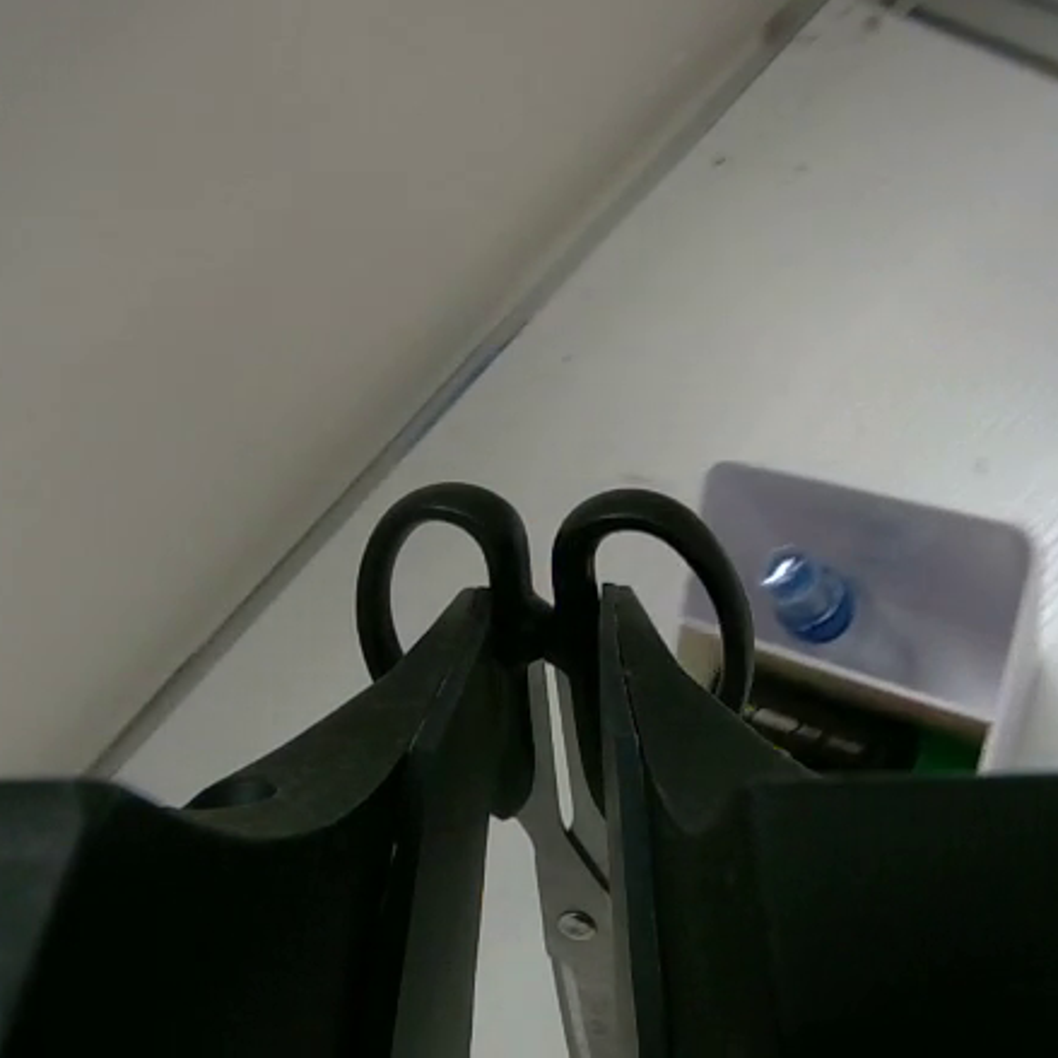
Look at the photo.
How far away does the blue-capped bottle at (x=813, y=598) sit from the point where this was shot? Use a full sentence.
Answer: The z-distance from the camera to the blue-capped bottle at (x=813, y=598) is 26.7 centimetres.
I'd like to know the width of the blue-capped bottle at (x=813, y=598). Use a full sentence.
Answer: The span of the blue-capped bottle at (x=813, y=598) from edge to edge is 2.1 centimetres.
